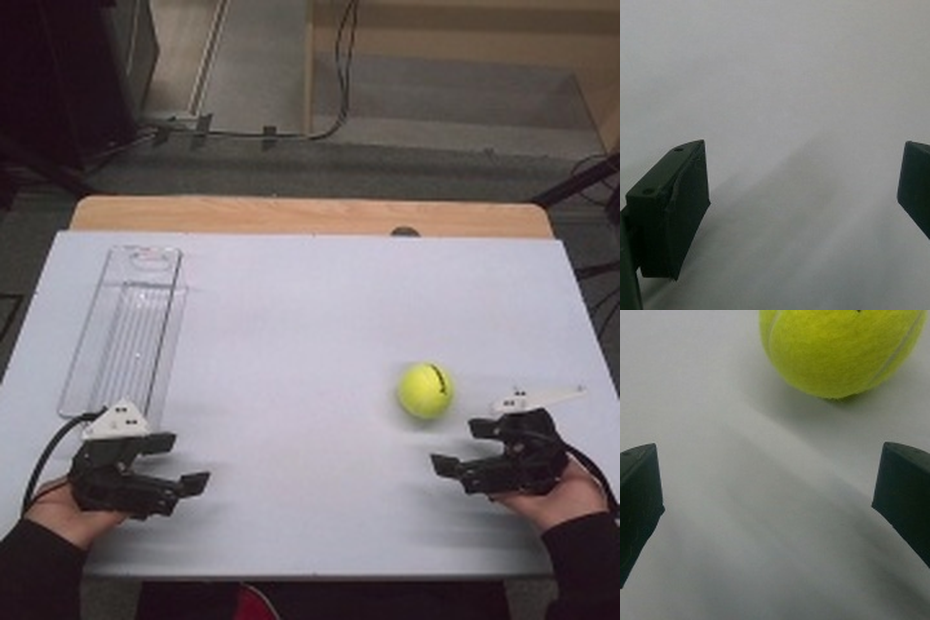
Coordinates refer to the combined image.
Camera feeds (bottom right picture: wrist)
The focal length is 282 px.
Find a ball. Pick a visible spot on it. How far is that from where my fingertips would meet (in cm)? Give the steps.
Where the fingertips would meet: pixel (771, 481), depth ≈ 11.2 cm
Ball: pixel (841, 349), depth ≈ 9.5 cm
Ahead = object depth − fingertip depth = 9.5 − 11.2 = -1.7 cm
Right of the fingertips ≈ 2.3 cm
Down from the fingertips ≈ -4.6 cm
Total distance = √(ahead² + right² + down²) = √((-1.7)² + 2.3² + (-4.6)²) = 5.4 cm
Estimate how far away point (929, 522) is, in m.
0.074
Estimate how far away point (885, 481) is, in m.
0.091
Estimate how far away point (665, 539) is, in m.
0.135
